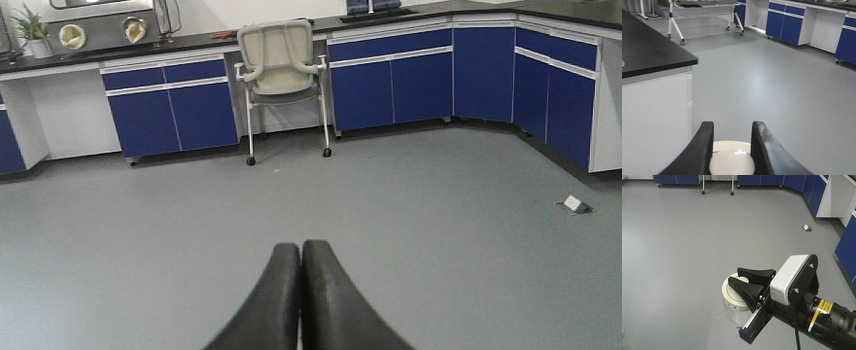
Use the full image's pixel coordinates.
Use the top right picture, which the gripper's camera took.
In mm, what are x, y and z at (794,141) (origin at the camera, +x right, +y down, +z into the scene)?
(424, 415, 1743)

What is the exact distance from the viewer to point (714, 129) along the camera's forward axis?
1813 millimetres

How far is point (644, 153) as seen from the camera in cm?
111.5

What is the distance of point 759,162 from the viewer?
9.8cm

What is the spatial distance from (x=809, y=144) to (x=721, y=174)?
1755mm

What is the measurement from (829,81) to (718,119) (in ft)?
5.20

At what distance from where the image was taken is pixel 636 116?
79.8cm

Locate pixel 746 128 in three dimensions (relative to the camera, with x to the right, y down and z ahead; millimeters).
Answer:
(57, 341, 1848)

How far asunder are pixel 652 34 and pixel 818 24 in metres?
3.34

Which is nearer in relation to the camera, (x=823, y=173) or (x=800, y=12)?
(x=823, y=173)

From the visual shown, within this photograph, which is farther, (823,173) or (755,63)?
(755,63)

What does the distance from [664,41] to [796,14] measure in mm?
3172

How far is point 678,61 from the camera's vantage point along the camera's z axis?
0.82 metres

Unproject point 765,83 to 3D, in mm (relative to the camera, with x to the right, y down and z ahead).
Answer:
(315, -51, 2630)

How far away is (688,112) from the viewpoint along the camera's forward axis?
3.841 ft

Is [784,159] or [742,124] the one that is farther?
[742,124]

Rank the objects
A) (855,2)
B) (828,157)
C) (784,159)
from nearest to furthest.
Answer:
(784,159)
(828,157)
(855,2)

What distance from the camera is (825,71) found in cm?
304.8

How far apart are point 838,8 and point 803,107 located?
1.77m

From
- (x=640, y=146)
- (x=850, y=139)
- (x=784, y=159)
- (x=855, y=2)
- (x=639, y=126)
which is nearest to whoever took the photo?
(x=784, y=159)

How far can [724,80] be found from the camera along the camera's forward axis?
2558 mm

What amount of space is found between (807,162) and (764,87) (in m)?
1.11

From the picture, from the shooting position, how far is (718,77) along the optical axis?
2571 millimetres
